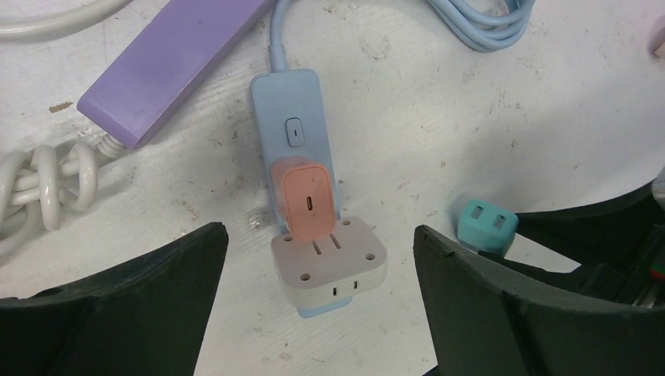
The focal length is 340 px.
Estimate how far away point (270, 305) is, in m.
0.270
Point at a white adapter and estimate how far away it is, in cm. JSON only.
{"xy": [333, 266], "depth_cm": 19.5}
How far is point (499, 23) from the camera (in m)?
0.259
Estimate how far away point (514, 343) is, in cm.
6.7
